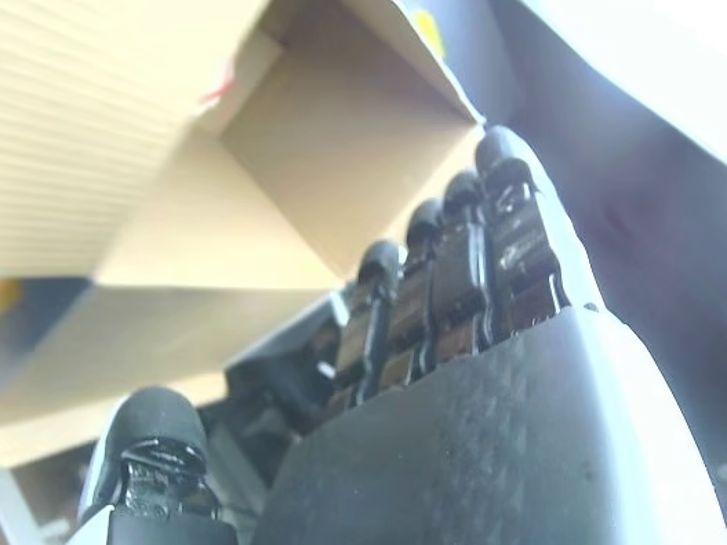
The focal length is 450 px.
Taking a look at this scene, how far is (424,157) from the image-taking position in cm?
30.8

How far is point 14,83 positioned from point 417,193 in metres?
0.23

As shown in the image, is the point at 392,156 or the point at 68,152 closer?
the point at 68,152

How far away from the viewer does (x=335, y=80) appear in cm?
33.7

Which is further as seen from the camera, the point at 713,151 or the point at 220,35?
the point at 713,151

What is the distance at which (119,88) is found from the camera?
0.12m

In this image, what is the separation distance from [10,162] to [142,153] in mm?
34

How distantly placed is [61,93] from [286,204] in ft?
0.78

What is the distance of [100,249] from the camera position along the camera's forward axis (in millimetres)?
157

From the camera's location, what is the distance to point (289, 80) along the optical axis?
0.36 metres

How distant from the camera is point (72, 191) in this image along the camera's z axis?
0.14 meters

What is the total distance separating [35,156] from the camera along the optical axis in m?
0.12

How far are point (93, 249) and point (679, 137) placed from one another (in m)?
0.41

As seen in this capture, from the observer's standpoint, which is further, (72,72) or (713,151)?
(713,151)

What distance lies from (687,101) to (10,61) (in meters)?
0.41

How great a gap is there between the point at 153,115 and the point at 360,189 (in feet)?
0.66

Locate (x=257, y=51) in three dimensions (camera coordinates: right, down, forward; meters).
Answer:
(-0.078, -0.161, 0.347)

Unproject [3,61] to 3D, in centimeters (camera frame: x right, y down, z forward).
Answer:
(-7.9, -4.6, 10.3)

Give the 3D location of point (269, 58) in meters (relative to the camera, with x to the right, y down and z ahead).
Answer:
(-0.070, -0.160, 0.356)

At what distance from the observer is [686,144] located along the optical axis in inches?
14.27

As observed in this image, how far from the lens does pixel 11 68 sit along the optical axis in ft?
0.34
